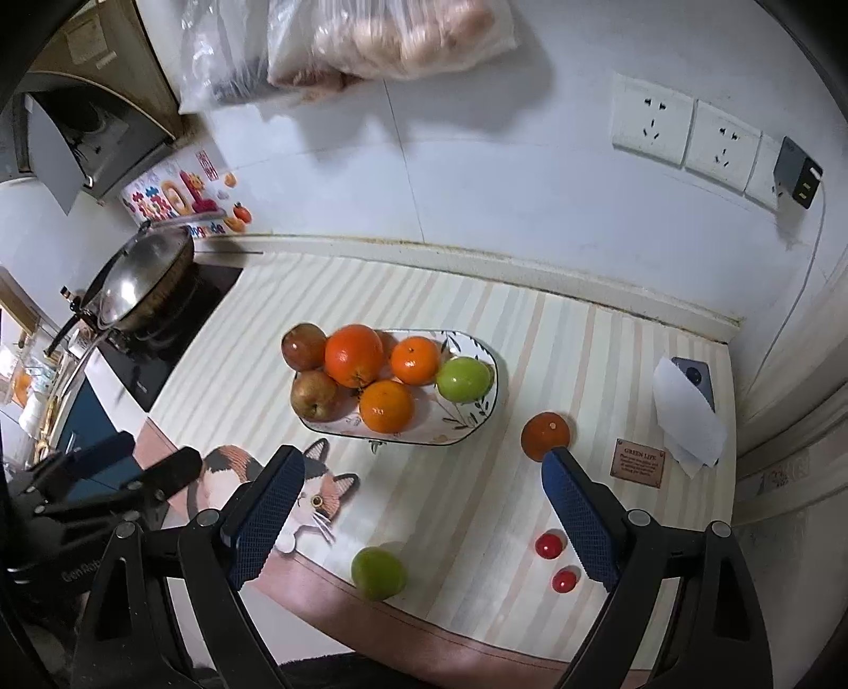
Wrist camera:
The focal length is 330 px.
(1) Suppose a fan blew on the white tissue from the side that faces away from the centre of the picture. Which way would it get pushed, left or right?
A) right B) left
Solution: B
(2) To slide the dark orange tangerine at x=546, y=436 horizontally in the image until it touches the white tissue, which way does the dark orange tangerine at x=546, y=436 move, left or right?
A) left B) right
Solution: B
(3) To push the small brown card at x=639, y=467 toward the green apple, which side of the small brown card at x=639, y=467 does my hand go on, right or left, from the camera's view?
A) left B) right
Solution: B
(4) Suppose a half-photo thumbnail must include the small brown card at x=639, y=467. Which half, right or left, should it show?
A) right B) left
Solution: A
